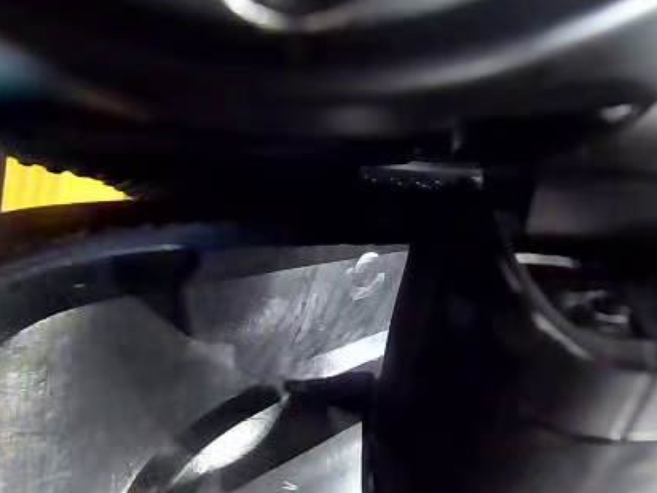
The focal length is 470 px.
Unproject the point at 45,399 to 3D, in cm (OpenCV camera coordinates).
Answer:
(-4.9, 2.6, 7.7)

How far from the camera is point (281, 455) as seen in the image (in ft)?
0.351

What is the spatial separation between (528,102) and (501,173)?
0.010m

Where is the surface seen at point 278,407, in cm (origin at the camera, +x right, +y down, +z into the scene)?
(-1.1, 3.6, 10.2)

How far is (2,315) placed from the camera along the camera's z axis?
6.6 centimetres

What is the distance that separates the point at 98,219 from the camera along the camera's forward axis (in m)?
0.066

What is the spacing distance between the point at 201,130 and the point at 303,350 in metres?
0.058

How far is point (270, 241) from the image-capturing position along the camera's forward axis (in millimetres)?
73

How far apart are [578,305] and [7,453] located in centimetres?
9.1

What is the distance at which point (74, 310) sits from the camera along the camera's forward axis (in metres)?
0.074

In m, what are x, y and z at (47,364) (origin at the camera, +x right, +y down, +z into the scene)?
(-0.048, 0.020, 0.076)

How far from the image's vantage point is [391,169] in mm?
68

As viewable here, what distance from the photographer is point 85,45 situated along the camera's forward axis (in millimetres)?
47

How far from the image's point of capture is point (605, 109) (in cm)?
5.3

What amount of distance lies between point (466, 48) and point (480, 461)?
0.163 feet

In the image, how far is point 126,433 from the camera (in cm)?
8.7

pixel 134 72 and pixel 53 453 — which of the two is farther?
pixel 53 453

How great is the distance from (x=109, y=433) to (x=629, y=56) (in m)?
0.095

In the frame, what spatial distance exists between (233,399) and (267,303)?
25 mm

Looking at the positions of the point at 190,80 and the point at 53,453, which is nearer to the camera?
the point at 190,80
